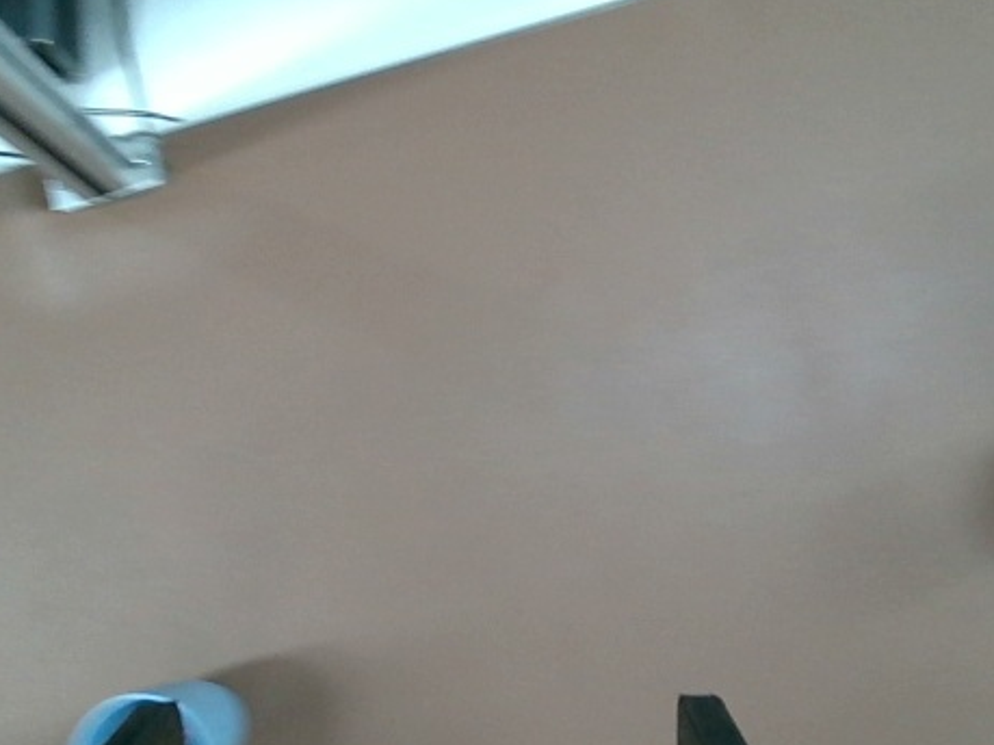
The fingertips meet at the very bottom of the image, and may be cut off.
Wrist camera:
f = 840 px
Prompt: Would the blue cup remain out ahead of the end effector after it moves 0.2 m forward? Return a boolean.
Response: True

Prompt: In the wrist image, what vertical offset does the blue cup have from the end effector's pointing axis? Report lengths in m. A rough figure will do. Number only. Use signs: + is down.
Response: 0.17

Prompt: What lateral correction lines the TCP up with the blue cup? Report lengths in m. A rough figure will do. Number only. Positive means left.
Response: 0.15

